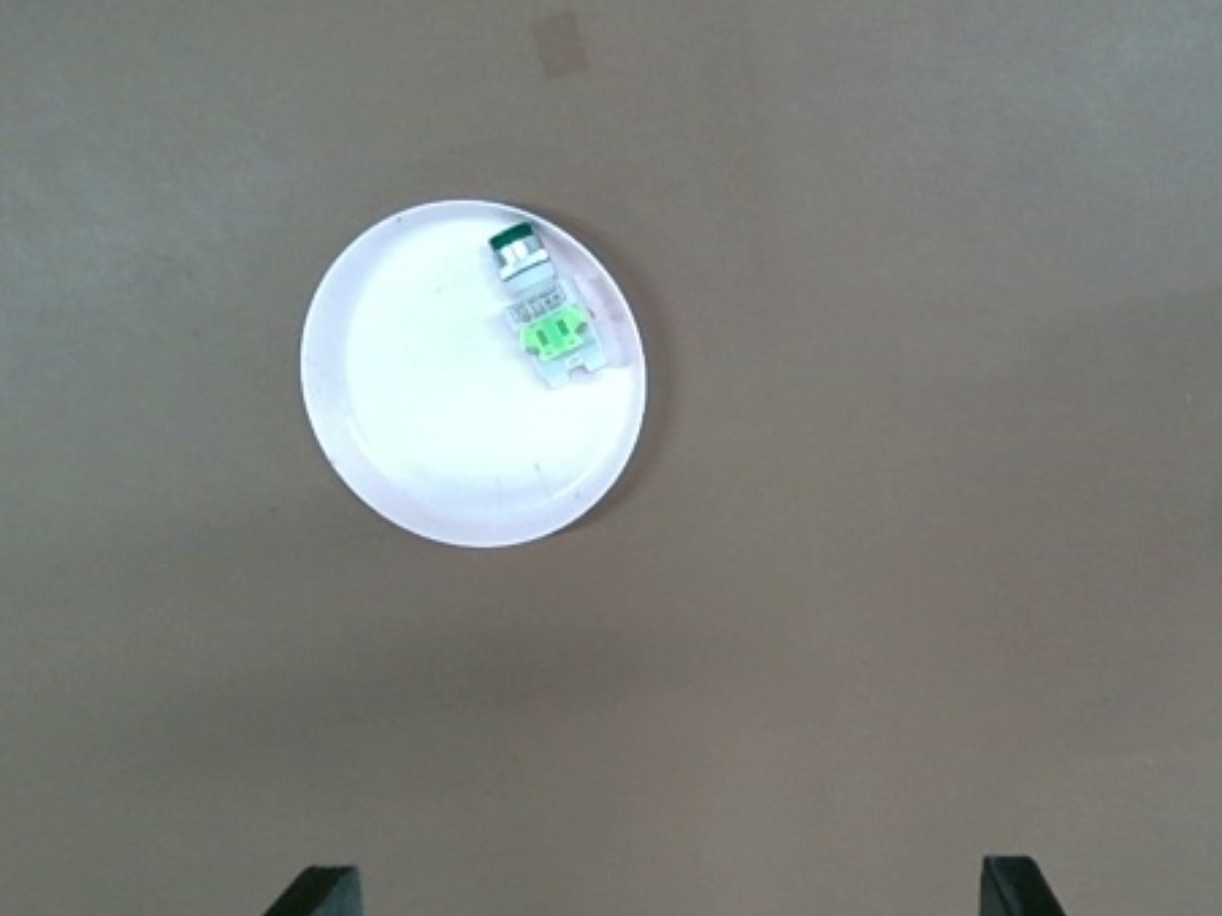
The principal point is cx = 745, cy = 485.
Q1. Report the vector from the camera to the component as three numbers in cm, with axes x right, y up, z backward.
A1. (-10.3, 8.8, -53.4)

